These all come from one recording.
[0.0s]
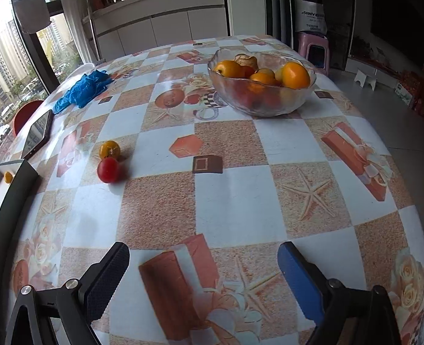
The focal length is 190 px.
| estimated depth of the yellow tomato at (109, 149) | 16.4 cm |
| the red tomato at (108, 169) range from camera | 14.8 cm |
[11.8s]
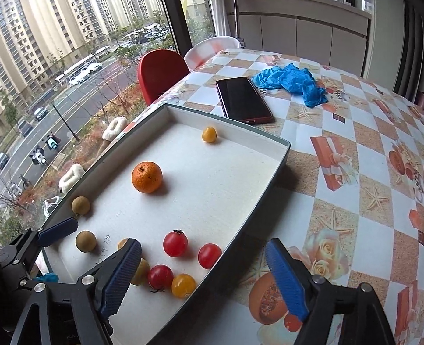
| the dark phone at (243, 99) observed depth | 31.4 cm |
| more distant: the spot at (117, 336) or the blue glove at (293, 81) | the blue glove at (293, 81) |
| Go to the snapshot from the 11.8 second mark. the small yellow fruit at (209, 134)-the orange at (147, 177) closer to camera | the orange |
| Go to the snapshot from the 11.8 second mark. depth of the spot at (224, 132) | 25.8 cm |
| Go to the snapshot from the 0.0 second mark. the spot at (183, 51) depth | 39.6 cm |
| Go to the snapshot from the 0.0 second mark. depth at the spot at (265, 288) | 9.9 cm |
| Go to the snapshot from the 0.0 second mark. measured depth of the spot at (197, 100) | 23.1 cm |
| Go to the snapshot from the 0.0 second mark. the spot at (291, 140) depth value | 17.5 cm |
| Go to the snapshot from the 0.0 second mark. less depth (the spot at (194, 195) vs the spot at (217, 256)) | the spot at (217, 256) |
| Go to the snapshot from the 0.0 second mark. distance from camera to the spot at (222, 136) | 18.4 cm |
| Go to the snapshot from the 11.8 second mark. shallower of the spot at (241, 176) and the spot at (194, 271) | the spot at (194, 271) |
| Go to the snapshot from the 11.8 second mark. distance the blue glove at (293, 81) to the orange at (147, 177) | 32.0 cm |
